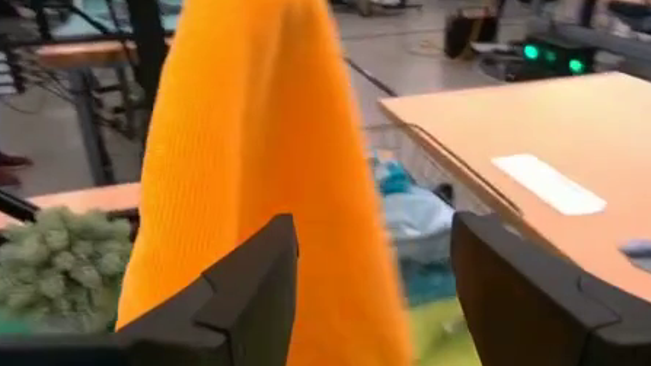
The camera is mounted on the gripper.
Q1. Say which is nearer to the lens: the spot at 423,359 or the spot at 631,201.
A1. the spot at 423,359

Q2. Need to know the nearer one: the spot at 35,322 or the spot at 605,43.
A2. the spot at 35,322

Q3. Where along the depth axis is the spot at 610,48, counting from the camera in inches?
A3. 124.4 in

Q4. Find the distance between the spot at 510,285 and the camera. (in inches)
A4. 3.1 in

